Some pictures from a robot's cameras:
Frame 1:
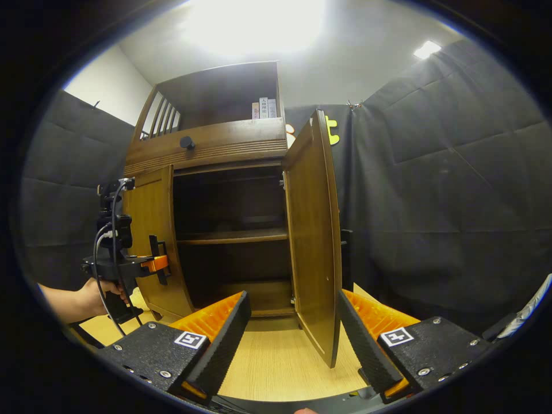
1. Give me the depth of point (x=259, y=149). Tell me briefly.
The camera sees point (x=259, y=149) at a depth of 48.3 cm.
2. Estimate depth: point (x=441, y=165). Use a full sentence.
Seen from the camera, point (x=441, y=165) lies at a depth of 47.6 cm.
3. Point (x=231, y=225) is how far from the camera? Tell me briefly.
The distance between the lens and point (x=231, y=225) is 81.5 cm.
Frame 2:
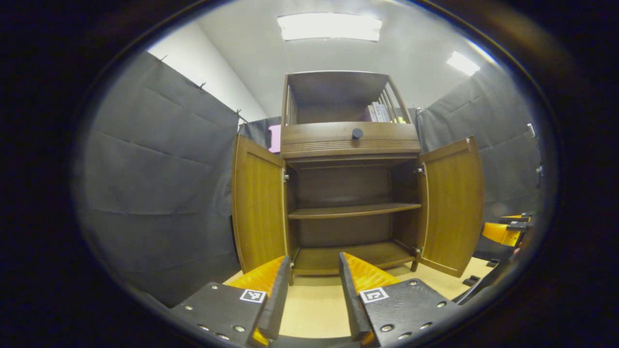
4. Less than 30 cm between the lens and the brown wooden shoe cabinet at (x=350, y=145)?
No.
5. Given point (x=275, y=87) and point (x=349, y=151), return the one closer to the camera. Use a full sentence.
Between point (x=275, y=87) and point (x=349, y=151), the lens is nearest to point (x=349, y=151).
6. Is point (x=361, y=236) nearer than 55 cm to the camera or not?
No.
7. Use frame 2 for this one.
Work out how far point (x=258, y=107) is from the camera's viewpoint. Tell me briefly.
Point (x=258, y=107) is at a depth of 268.5 cm.
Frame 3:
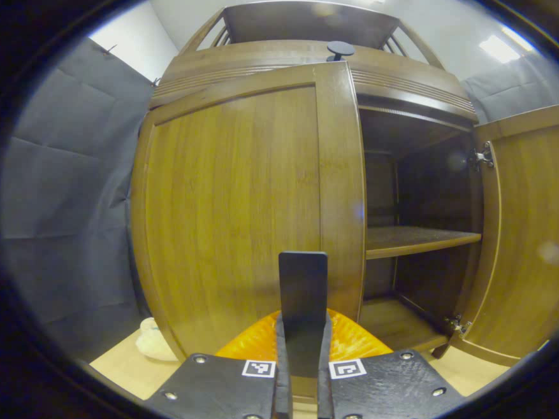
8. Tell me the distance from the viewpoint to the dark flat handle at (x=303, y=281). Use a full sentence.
The dark flat handle at (x=303, y=281) appears at a camera distance of 11.1 cm.
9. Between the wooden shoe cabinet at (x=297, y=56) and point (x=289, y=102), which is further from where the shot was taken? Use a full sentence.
Looking at point (x=289, y=102) and the wooden shoe cabinet at (x=297, y=56), the one further back is the wooden shoe cabinet at (x=297, y=56).
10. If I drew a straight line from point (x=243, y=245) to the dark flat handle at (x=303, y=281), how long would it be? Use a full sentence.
The vector from point (x=243, y=245) to the dark flat handle at (x=303, y=281) has a length of 8.0 cm.
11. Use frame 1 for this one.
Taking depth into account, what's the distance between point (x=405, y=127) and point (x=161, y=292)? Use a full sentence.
The vector from point (x=405, y=127) to point (x=161, y=292) has a length of 122.6 cm.
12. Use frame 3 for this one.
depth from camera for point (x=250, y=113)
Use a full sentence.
Relative to the camera, point (x=250, y=113) sits at a depth of 17.4 cm.
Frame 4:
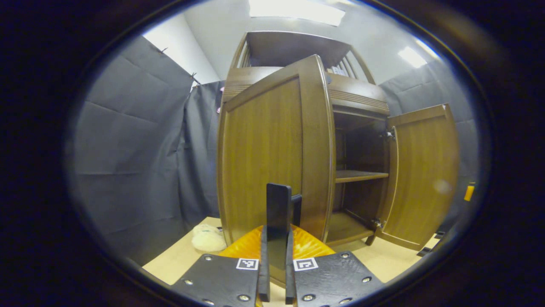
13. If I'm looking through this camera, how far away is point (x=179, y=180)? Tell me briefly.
The distance between the lens and point (x=179, y=180) is 99.9 cm.
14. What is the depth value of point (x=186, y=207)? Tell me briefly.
The distance from the camera to point (x=186, y=207) is 99.0 cm.
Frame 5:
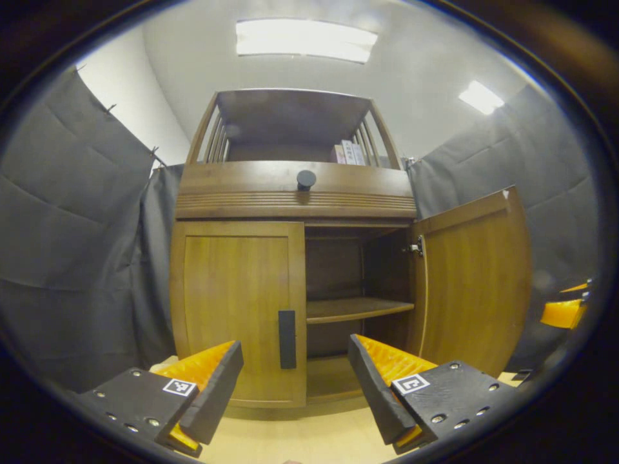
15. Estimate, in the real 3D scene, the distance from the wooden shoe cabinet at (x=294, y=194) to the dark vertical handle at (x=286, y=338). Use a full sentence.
The Euclidean distance from the wooden shoe cabinet at (x=294, y=194) to the dark vertical handle at (x=286, y=338) measures 36.7 cm.
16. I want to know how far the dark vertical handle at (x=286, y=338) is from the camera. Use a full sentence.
The dark vertical handle at (x=286, y=338) sits 37.8 cm from the camera.
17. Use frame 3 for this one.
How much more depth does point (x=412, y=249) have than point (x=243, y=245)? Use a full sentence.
Point (x=412, y=249) is farther from the camera than point (x=243, y=245) by 6.9 cm.
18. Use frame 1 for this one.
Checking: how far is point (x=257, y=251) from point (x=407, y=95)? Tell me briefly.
Straight-line distance, point (x=257, y=251) to point (x=407, y=95): 117.7 cm.
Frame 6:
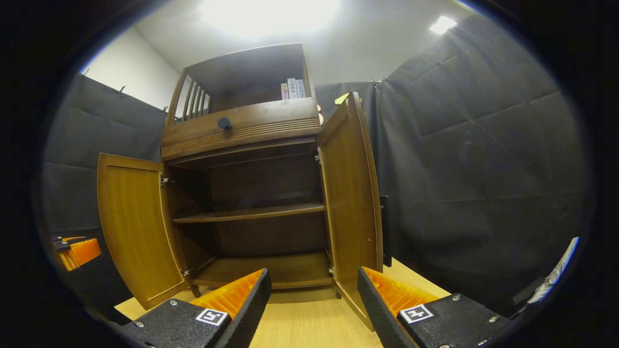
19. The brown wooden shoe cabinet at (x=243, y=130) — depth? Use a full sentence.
The depth of the brown wooden shoe cabinet at (x=243, y=130) is 51.6 cm.
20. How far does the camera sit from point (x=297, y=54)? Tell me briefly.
The depth at point (x=297, y=54) is 67.8 cm.
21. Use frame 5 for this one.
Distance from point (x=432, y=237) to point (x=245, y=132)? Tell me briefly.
The estimated distance from point (x=432, y=237) to point (x=245, y=132) is 85.7 cm.
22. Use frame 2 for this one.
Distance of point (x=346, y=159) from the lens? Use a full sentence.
The estimated depth of point (x=346, y=159) from the camera is 60.1 cm.
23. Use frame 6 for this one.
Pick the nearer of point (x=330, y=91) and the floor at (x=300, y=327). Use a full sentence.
Comparing point (x=330, y=91) and the floor at (x=300, y=327), the smaller distance from the camera belongs to the floor at (x=300, y=327).
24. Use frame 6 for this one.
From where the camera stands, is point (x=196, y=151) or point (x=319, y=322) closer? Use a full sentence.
Between point (x=196, y=151) and point (x=319, y=322), the one that comes first in depth is point (x=319, y=322).
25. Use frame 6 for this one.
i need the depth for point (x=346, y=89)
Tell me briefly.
The photo places point (x=346, y=89) at a depth of 131.3 cm.
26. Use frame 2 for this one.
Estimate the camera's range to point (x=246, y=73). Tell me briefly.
The depth of point (x=246, y=73) is 210.5 cm.
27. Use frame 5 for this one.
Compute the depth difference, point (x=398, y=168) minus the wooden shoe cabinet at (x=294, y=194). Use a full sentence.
The depth of point (x=398, y=168) exceeds that of the wooden shoe cabinet at (x=294, y=194) by 9.8 cm.
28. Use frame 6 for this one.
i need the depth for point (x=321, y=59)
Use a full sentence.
From where the picture was taken, point (x=321, y=59) is about 138.2 cm away.
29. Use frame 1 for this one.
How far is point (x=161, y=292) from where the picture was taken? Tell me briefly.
The distance between the lens and point (x=161, y=292) is 42.5 cm.
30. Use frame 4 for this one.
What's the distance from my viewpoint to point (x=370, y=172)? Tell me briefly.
Point (x=370, y=172) sits 44.0 cm from the camera.
